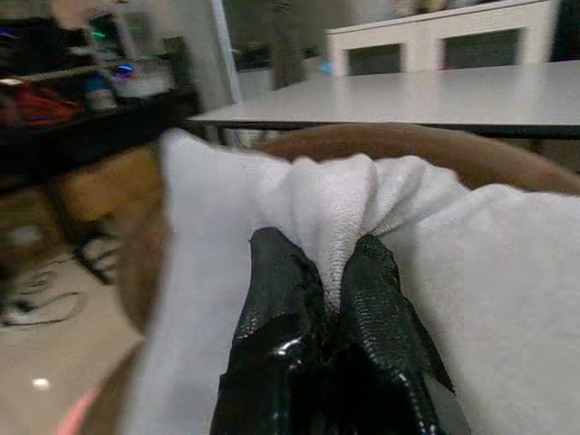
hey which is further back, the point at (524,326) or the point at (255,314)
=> point at (524,326)
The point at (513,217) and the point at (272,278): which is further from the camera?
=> point at (513,217)
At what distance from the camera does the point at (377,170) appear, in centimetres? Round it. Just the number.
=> 10
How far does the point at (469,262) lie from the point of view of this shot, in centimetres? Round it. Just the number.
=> 10
